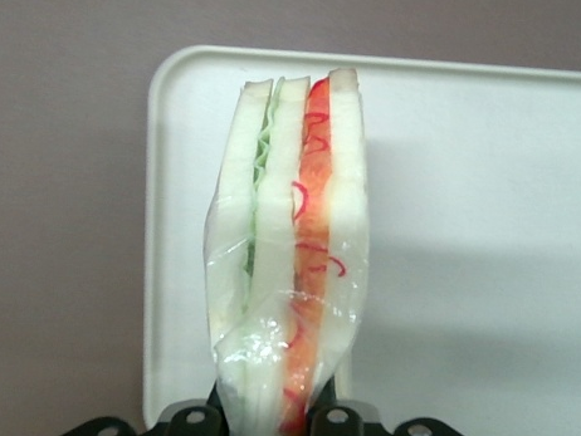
How far from the camera would you say the brown counter seen at <25, 165> is in cm?
=> around 31.9 cm
Which is nearer to us in this shot, the sandwich seen at <289, 254> or the tray seen at <516, 254>?
=> the sandwich
Report the depth value at pixel <316, 348>. I need it in cm.
=> around 13.7 cm
Which is farther out, pixel <428, 97> or pixel <333, 223>?
=> pixel <428, 97>
What's the distance to pixel <50, 141> from the camera position in cm?
=> around 31.6 cm
Depth estimate for pixel <429, 84>, please. I need it in cm.
=> around 29.6 cm
Find the real distance, not the image one, between the sandwich seen at <289, 254> and the brown counter seen at <25, 165>. I need it in cm.
=> around 24.3 cm
For the log: distance between the tray seen at <516, 254> and pixel <316, 348> in cm?
=> around 21.7 cm
